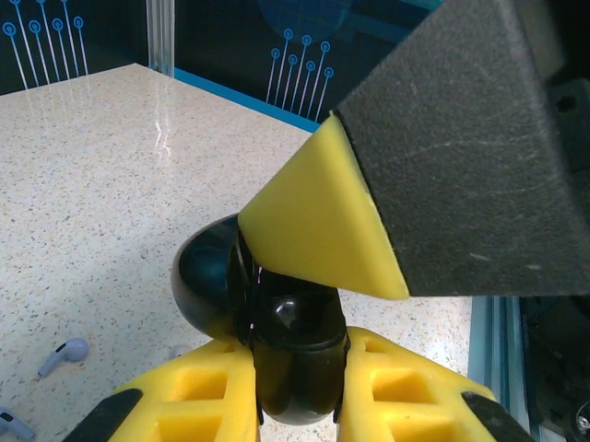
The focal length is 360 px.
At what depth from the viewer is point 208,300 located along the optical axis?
67 millimetres

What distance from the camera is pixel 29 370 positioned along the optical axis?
25.2cm

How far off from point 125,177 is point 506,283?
45.5 cm

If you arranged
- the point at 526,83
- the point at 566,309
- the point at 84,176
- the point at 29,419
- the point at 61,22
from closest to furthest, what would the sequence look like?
the point at 526,83 < the point at 29,419 < the point at 566,309 < the point at 84,176 < the point at 61,22

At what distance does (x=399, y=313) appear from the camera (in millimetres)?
363

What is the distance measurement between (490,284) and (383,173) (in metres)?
0.03

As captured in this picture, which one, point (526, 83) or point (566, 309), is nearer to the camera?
point (526, 83)

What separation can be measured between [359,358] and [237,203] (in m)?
0.39

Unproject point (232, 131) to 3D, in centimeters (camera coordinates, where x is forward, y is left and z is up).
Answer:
(58.9, 10.2, 14.7)

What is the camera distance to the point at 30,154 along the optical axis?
437 millimetres

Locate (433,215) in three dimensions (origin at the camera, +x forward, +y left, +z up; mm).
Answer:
(61, -24, 1)

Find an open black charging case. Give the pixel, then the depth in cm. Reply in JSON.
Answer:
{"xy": [297, 369], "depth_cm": 6.8}

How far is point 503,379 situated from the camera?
1.113 ft

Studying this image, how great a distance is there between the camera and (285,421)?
0.08 meters

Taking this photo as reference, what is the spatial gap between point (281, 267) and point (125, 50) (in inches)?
30.42

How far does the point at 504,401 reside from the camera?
1.051 ft

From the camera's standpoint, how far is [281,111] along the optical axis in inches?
28.11

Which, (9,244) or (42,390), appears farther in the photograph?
(9,244)
